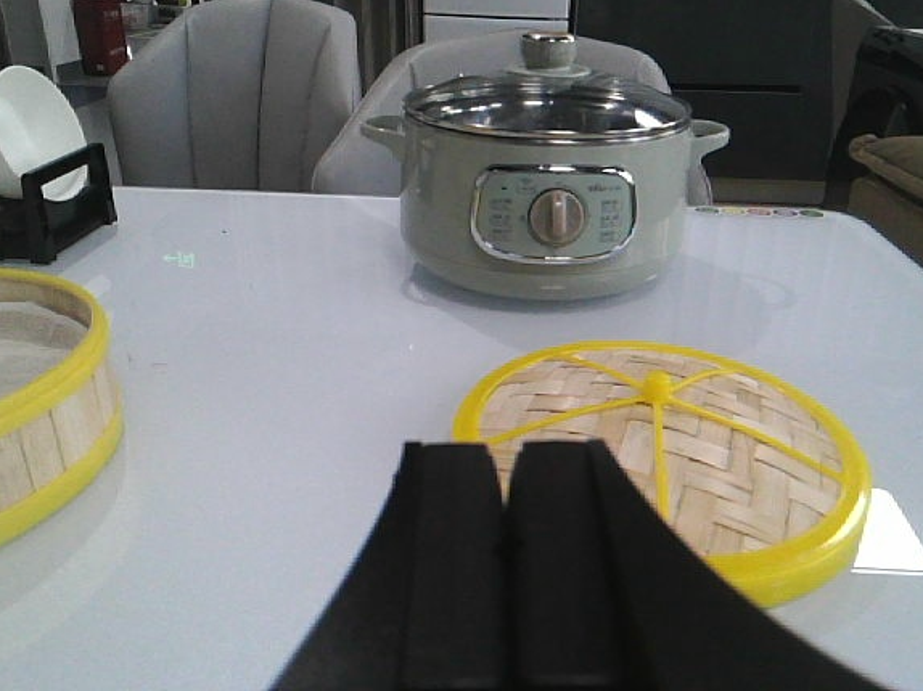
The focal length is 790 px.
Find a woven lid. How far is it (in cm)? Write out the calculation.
Pixel: (680, 450)
Edge pixels: (495, 369), (862, 533)
Span in pixels = sqrt((862 - 495)**2 + (533 - 369)**2) = 402 px
Actual span ~ 21.9 cm
Distance from the camera = focal length * actual span / span in pixels = 790 * 21.9 / 402 = 43.0 cm
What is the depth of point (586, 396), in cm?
44.0
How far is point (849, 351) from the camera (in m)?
0.579
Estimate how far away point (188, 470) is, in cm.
42.7
